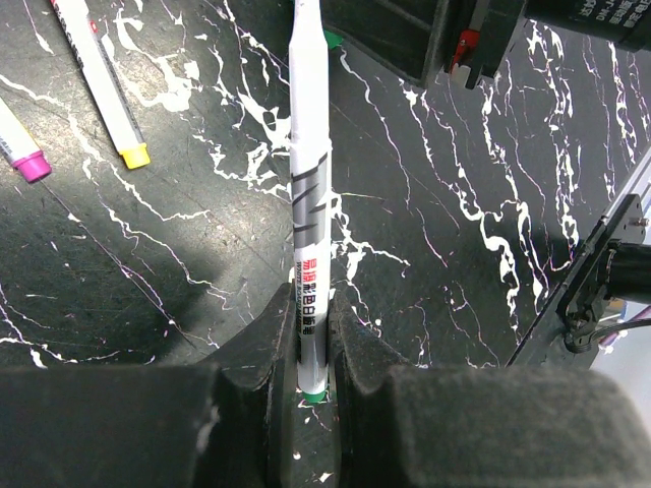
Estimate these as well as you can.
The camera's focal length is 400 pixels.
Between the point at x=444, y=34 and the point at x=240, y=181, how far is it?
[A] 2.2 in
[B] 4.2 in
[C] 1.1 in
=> B
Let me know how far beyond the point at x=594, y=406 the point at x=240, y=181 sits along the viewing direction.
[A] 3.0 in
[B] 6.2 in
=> B
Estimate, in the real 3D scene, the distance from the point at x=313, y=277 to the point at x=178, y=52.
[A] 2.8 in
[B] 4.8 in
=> B
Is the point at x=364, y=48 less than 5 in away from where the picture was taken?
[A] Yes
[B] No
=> B
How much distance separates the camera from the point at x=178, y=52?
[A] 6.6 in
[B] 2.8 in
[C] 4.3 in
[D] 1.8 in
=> A
